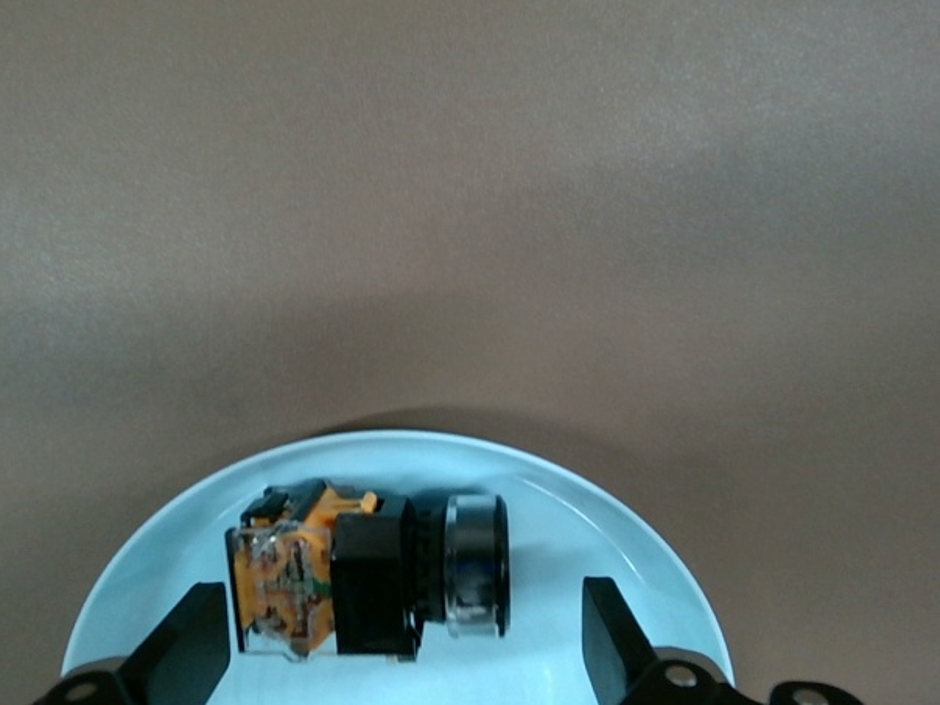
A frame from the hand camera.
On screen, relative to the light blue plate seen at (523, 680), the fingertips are higher.
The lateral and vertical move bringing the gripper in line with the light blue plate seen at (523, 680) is 0.034 metres right and 0.035 metres down.
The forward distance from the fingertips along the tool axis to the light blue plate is 0.014 metres.
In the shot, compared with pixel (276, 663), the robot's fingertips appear higher.
